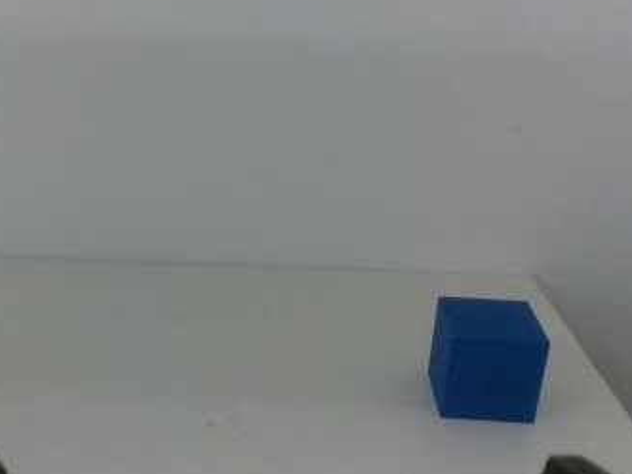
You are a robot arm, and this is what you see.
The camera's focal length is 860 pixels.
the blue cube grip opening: 6 cm
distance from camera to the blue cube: 47 cm
